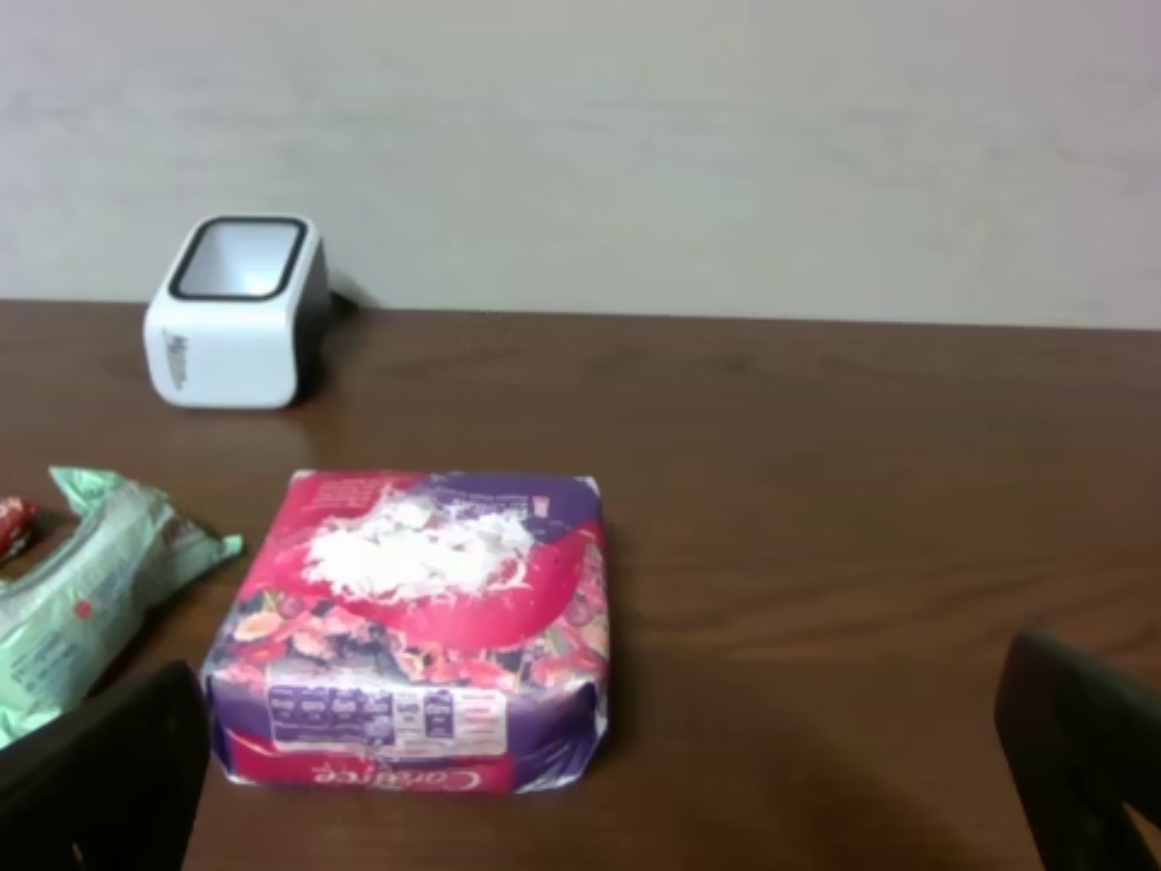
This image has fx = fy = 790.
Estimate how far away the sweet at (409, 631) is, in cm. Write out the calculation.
Actual span ≈ 12.6 cm
Edges: (224, 628), (609, 635)
Span in pixels = √((609 − 224)² + (635 − 628)²) = 385 px
Depth = focal length × actual span / span in pixels = 790 × 12.6 / 385 = 25.9 cm
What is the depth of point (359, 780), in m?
0.26
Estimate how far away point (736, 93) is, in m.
0.53
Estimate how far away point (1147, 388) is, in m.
0.53
